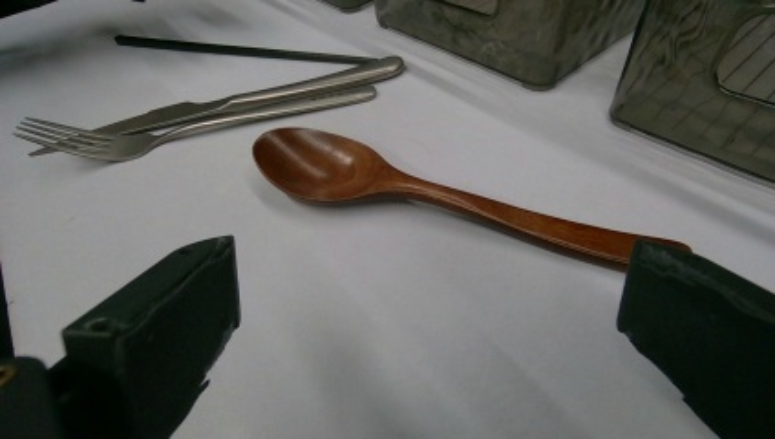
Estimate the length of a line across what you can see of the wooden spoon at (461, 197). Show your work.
True size ≈ 17.6 cm
Opposite edges: (253, 153), (686, 246)
Size in pixels = √((686 - 253)² + (246 - 153)²) = 443 px
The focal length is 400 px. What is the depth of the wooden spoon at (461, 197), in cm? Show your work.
Depth = focal length · true size / size in pixels = 400 · 17.6 / 443 = 15.9 cm
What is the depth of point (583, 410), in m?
0.11
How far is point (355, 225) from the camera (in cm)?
16.8
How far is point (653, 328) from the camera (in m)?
0.08
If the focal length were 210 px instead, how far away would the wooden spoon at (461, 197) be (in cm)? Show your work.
Depth = focal length · true size / size in pixels = 210 · 17.6 / 443 = 8.3 cm
